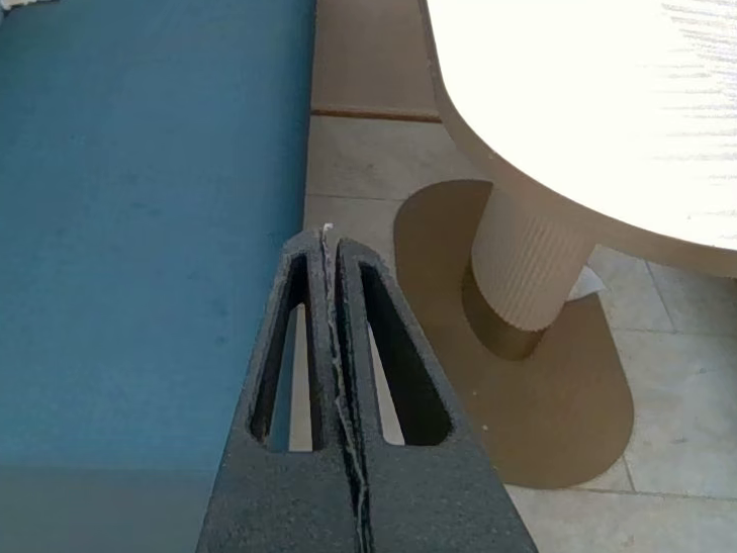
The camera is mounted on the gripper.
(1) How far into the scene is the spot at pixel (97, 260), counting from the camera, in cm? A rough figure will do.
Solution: 71 centimeters
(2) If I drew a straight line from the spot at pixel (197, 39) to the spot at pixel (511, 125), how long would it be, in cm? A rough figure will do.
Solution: 76 centimeters
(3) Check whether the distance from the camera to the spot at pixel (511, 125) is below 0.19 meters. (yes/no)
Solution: no
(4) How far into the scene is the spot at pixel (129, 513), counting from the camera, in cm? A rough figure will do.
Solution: 63 centimeters
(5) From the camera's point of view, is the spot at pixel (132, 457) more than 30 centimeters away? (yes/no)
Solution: yes
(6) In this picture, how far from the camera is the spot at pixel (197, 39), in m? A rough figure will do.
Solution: 1.03 meters
